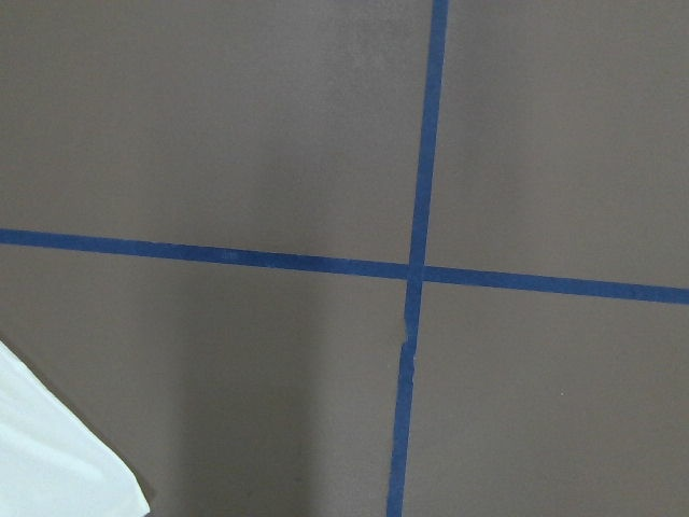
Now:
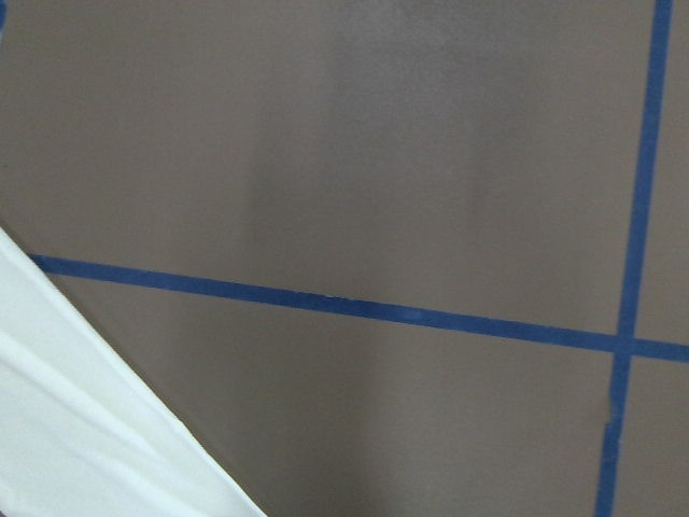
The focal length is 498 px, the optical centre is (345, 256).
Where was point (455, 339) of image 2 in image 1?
[269, 275]
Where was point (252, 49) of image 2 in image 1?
[78, 22]
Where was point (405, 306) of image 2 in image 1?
[223, 248]
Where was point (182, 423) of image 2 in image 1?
[26, 364]
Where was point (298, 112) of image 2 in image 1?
[121, 78]
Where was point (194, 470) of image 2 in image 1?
[38, 406]
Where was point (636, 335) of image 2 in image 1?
[426, 263]
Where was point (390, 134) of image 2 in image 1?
[204, 94]
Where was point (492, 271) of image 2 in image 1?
[299, 213]
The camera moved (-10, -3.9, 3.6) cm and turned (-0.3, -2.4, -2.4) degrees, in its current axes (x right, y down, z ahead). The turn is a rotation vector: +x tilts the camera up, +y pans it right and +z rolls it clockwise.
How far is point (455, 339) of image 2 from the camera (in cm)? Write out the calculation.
In image 1: (269, 275)
Lens distortion: small
Corrected for the turn = (269, 275) rotated by (0.3, 2.4, 2.4) degrees = (290, 270)
Shift in x = 290 − 455 = -165 px
Pixels from centre = 290 − 345 = -55 px
Depth = (focal length × move right − pixels from centre × move ahead) ÷ shift = (498 × (-10) − (-55) × 3.6) ÷ (-165) = (-4980 − (-198)) ÷ (-165) = -4782 ÷ (-165) = 29.0 cm
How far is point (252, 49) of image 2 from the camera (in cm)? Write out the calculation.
In image 1: (78, 22)
Lens distortion: small
Corrected for the turn = (78, 22) rotated by (0.3, 2.4, 2.4) degrees = (113, 13)
Shift in x = 113 − 252 = -139 px
Pixels from centre = 113 − 345 = -232 px
Depth = (focal length × move right − pixels from centre × move ahead) ÷ shift = (498 × (-10) − (-232) × 3.6) ÷ (-139) = (-4980 − (-835.2)) ÷ (-139) = -4144.8 ÷ (-139) = 29.8 cm
